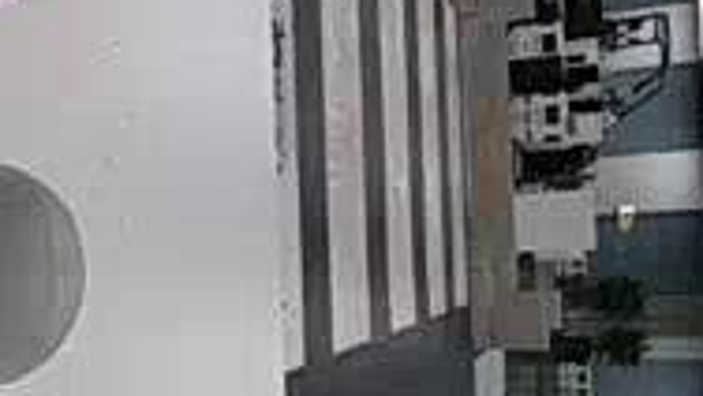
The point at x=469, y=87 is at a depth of 6.9 m.
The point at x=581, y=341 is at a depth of 14.9 m.
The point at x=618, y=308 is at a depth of 14.7 m.
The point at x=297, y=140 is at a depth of 2.9 m.
